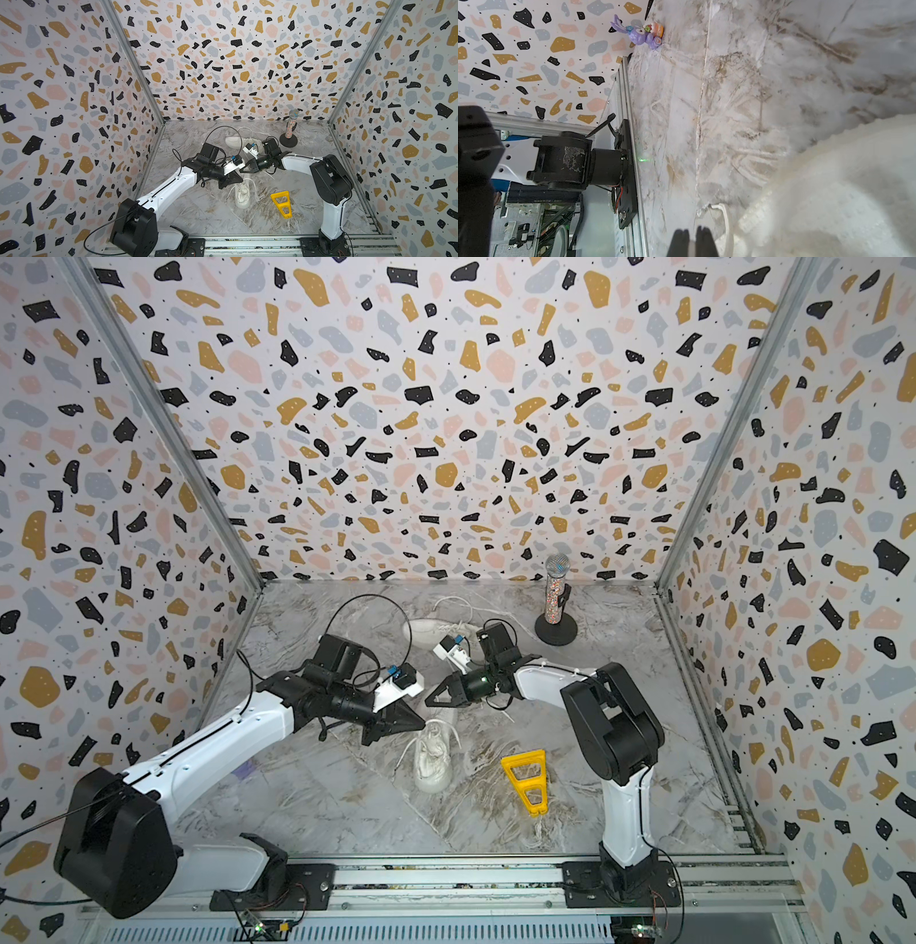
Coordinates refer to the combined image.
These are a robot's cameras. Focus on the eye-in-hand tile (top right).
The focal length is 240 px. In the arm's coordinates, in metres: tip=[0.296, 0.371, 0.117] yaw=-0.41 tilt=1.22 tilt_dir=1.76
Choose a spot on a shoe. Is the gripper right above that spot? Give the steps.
Shoe: at (891, 210)
Spot straight below the gripper: (782, 237)
Offset right in the image ≈ 0.047 m
Offset up in the image ≈ 0.010 m
Image right, in the arm's axes = (cos(yaw), sin(yaw)) = (cos(-0.41), sin(-0.41)) = (0.917, -0.399)
Image up, in the arm's axes = (-sin(yaw), cos(yaw)) = (0.399, 0.917)
Move = offset right · image right + offset up · image up = 0.047 · (0.917, -0.399) + 0.010 · (0.399, 0.917) = (0.047, -0.010) m
Goal = tip + move = (0.296, 0.371) + (0.047, -0.010) = (0.343, 0.361) m
Distance to move = √(0.047² + (-0.010)²) = 0.048 m
Lined up (within 0.02 m)? 0.048 ≥ 0.02, so no
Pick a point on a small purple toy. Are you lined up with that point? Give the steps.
Small purple toy: at (639, 36)
Spot straight below the gripper: (782, 237)
Offset right in the image ≈ -0.247 m
Offset up in the image ≈ 0.285 m
Image right, in the arm's axes = (cos(yaw), sin(yaw)) = (cos(-0.41), sin(-0.41)) = (0.917, -0.399)
Image up, in the arm's axes = (-sin(yaw), cos(yaw)) = (0.399, 0.917)
Move = offset right · image right + offset up · image up = -0.247 · (0.917, -0.399) + 0.285 · (0.399, 0.917) = (-0.113, 0.360) m
Goal = tip + move = (0.296, 0.371) + (-0.113, 0.360) = (0.183, 0.731) m
Distance to move = √((-0.113)² + 0.360²) = 0.377 m
Lined up (within 0.02 m)? 0.377 ≥ 0.02, so no
